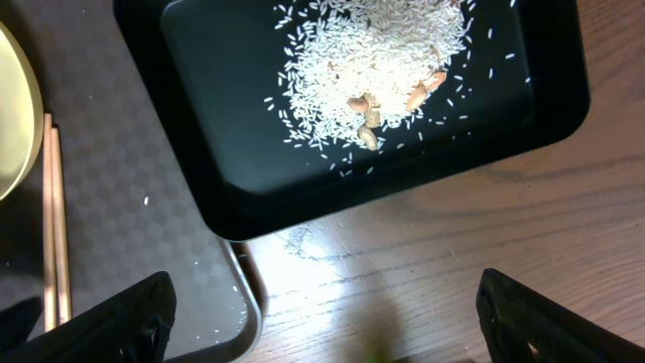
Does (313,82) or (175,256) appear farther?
(175,256)

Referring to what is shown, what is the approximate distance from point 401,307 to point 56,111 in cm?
32.6

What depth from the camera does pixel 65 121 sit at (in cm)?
25.3

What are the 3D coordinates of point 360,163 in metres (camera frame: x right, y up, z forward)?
(0.032, 0.013, 0.259)

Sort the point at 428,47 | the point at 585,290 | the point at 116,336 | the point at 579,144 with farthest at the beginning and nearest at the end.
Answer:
the point at 585,290 → the point at 579,144 → the point at 428,47 → the point at 116,336

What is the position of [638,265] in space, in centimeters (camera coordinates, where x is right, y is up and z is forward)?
(27.6, -7.4, 28.1)

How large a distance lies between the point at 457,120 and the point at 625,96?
0.13 m

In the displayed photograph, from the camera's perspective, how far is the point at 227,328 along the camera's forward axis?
29.5 centimetres

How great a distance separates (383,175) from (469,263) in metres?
0.11

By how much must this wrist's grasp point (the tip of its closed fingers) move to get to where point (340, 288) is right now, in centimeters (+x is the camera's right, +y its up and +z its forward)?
(1.8, -6.1, 19.4)

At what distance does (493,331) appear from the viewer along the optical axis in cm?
9.0

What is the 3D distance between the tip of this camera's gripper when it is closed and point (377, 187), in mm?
161

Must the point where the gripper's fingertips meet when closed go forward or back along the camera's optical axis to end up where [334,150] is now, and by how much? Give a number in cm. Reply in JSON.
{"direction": "forward", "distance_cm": 16.1}

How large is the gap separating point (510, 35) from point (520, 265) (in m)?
0.19

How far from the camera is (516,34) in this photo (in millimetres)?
236

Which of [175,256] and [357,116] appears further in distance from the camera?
[175,256]

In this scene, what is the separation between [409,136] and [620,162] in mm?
173

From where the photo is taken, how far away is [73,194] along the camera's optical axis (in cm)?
26.7

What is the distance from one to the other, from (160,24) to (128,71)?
0.04m

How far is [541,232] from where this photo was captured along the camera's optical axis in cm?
27.4

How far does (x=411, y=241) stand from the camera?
277 mm

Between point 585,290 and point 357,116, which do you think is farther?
point 585,290

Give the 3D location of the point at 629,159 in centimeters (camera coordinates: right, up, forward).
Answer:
(24.8, 1.6, 25.9)

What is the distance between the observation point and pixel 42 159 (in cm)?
26.0

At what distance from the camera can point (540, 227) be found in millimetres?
273

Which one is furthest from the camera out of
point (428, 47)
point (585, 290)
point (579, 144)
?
point (585, 290)

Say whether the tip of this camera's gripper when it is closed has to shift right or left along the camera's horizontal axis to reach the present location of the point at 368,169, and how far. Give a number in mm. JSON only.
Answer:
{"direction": "right", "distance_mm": 39}
